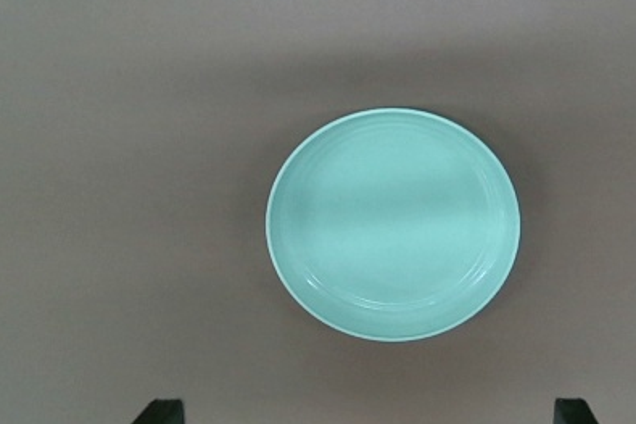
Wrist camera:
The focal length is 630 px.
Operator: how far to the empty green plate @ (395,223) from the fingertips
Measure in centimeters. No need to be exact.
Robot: 34
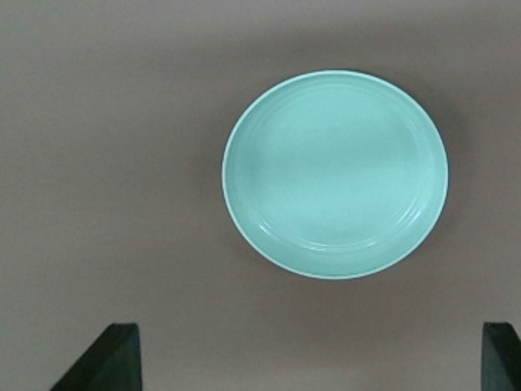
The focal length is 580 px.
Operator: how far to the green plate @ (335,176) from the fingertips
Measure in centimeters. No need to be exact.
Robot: 36
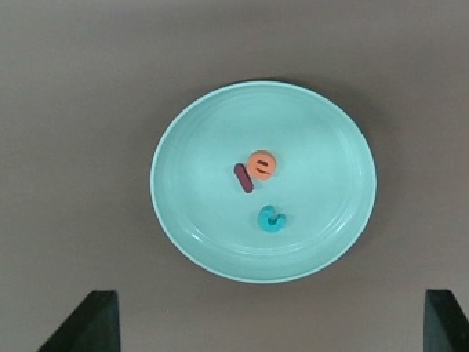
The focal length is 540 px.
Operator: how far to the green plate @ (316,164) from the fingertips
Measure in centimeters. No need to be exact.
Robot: 32
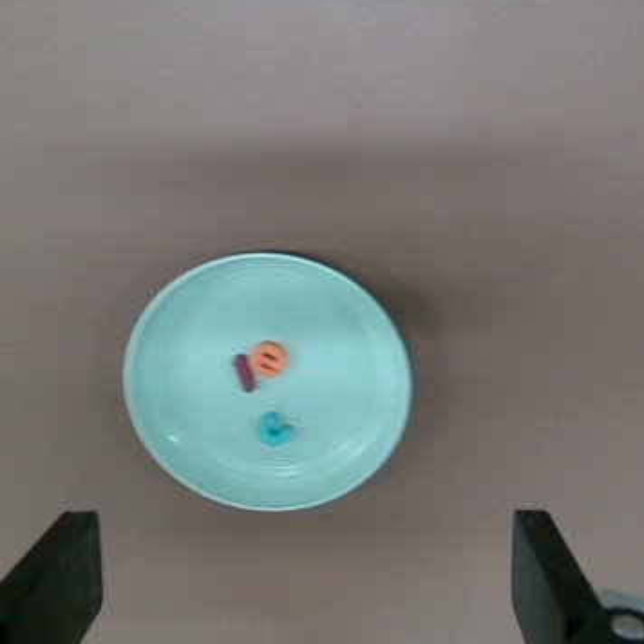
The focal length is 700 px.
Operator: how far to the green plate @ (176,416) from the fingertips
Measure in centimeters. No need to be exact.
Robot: 37
